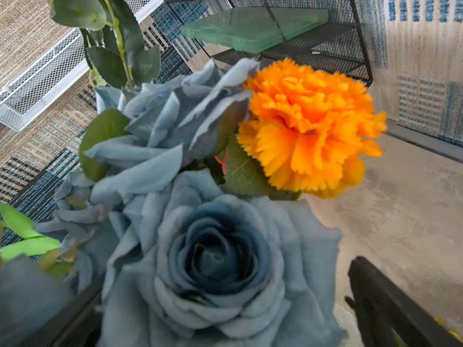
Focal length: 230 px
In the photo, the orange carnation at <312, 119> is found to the right of the gripper.
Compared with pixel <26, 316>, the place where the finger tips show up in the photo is higher.
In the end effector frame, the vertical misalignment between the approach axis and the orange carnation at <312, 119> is 6 cm up.
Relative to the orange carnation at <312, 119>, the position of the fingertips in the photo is lower.
